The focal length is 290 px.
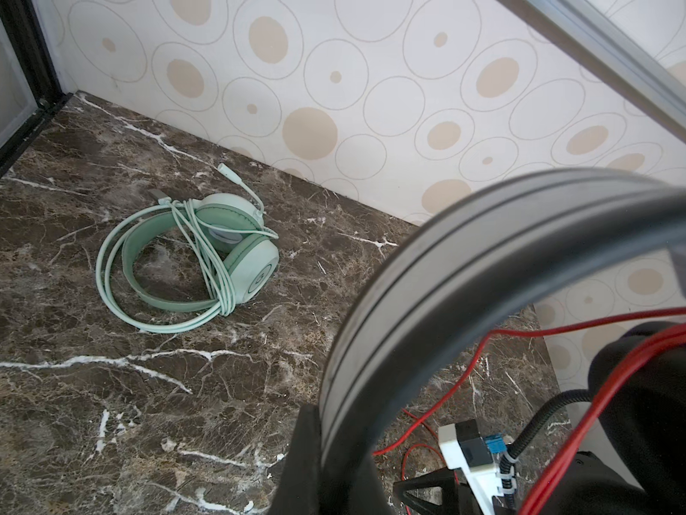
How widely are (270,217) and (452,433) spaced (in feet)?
1.37

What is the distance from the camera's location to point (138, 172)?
0.45 metres

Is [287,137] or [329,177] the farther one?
[329,177]

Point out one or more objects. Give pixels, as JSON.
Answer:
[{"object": "mint-green headset", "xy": [193, 262]}]

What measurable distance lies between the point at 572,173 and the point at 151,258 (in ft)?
1.57

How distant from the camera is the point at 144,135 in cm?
48.8

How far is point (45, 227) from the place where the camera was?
361 mm

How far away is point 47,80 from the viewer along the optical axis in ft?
1.44

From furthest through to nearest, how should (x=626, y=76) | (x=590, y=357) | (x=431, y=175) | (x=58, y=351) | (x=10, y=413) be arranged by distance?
(x=590, y=357) > (x=431, y=175) > (x=626, y=76) > (x=58, y=351) > (x=10, y=413)

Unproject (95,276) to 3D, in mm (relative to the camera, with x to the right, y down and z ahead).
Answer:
(-331, 24, 364)

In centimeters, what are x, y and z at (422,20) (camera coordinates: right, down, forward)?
(10.8, -30.3, 40.3)

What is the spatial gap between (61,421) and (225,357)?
17.7 cm

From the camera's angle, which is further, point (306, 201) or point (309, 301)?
point (306, 201)

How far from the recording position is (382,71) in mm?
458

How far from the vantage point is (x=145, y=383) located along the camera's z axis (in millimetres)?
343

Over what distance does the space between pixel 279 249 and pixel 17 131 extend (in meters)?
0.46

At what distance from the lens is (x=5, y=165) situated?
1.216ft

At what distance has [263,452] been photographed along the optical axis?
372 mm
